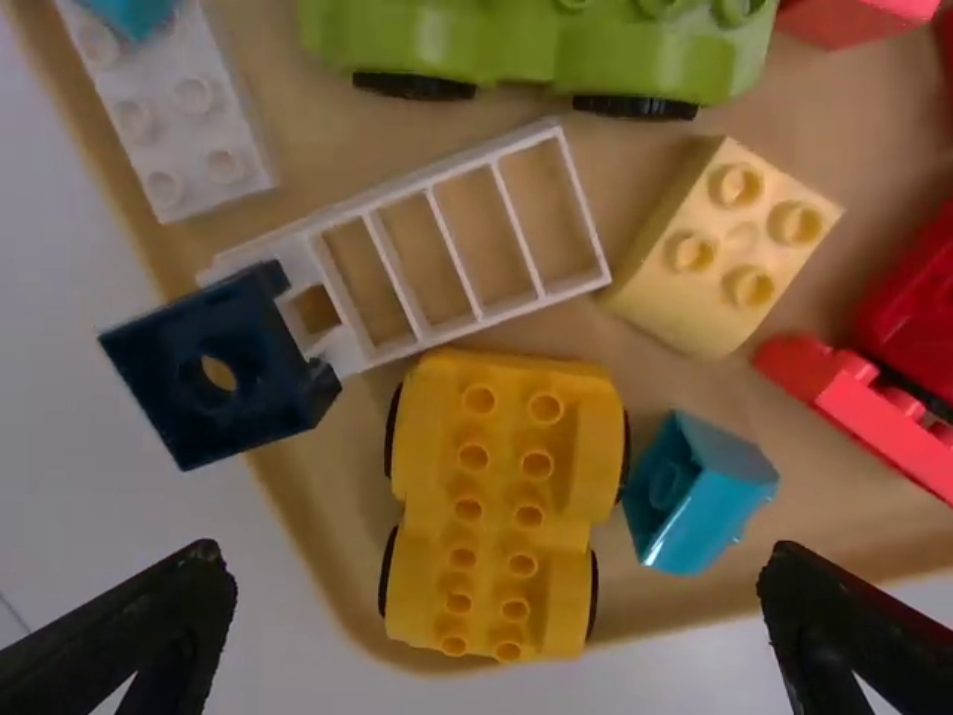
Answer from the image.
Assume the gripper stays where it is. Does the teal sloped block at pixel (696, 492) need to move right to align with it? Return a boolean. False
so is the pale yellow block at pixel (722, 246) within 6 cm of the fingertips in a straight line or what? Return a boolean. False
If someone slid the teal sloped block at pixel (696, 492) over to the pale yellow block at pixel (722, 246), would it travel up or down in the frame? Up
Would the gripper's fingertips be short of the teal sloped block at pixel (696, 492) after a 6.2 cm push forward? Return a boolean. False
